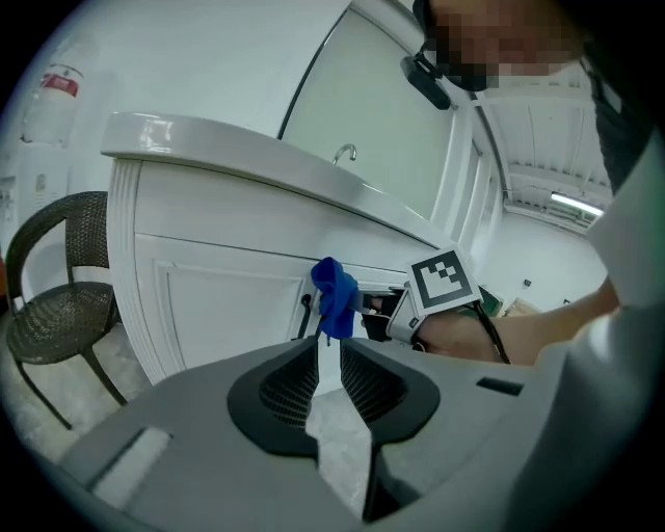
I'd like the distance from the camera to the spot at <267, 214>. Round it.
The spot at <267, 214> sits about 19 cm away.
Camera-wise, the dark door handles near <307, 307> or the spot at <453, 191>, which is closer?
I'd say the dark door handles near <307, 307>.
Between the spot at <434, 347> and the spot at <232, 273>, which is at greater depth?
I'd go with the spot at <232, 273>.
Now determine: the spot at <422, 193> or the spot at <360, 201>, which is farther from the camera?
The spot at <422, 193>, it's more distant.
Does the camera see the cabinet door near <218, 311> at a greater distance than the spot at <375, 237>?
no
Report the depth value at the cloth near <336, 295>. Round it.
Roughly 23 cm.
